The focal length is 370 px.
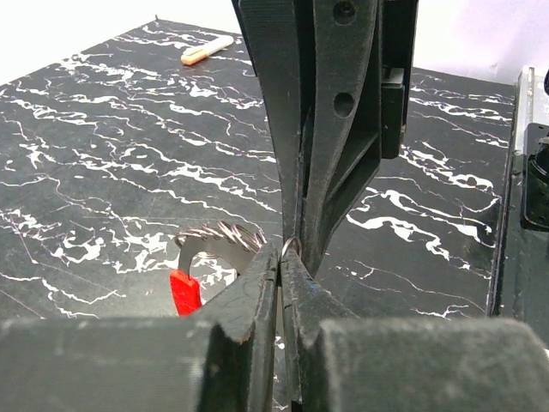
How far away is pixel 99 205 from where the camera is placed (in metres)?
0.372

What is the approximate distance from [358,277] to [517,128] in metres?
0.332

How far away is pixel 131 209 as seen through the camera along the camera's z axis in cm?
36.5

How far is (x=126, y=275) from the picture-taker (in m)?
0.308

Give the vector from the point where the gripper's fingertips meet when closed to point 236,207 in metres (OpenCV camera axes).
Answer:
(-0.039, -0.018, 0.217)

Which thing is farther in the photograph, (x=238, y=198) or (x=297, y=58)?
(x=238, y=198)

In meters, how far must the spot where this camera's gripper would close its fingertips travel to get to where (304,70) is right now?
0.072

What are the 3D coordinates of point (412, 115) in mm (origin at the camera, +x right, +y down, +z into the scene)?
(185, -122, 493)

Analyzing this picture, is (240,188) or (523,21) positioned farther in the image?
(523,21)

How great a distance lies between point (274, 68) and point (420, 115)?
0.407m

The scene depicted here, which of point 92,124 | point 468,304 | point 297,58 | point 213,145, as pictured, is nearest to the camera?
point 297,58

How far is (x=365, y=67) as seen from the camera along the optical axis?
133mm

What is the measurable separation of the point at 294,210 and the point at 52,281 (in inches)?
9.77

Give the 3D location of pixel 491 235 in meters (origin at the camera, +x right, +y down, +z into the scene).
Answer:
(0.201, 0.027, 0.334)

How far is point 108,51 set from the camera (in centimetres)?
66.6

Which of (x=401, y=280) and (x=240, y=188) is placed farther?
(x=240, y=188)

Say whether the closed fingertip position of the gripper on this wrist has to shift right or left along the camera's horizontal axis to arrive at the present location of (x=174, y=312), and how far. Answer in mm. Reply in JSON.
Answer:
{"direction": "left", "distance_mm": 77}

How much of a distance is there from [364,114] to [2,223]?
14.08 inches

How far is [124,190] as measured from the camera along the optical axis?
0.388 m

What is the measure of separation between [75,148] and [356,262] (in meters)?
0.354

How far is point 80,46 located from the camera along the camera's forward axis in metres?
0.680

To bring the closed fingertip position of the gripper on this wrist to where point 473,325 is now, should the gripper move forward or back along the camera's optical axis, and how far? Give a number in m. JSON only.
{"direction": "back", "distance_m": 0.117}

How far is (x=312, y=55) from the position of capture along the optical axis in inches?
5.56

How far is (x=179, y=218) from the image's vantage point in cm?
35.6

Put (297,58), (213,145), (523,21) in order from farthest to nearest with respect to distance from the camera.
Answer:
1. (523,21)
2. (213,145)
3. (297,58)

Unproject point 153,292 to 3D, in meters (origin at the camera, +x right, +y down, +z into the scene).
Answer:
(-0.096, 0.068, 0.296)

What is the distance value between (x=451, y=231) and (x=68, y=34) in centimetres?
69.4
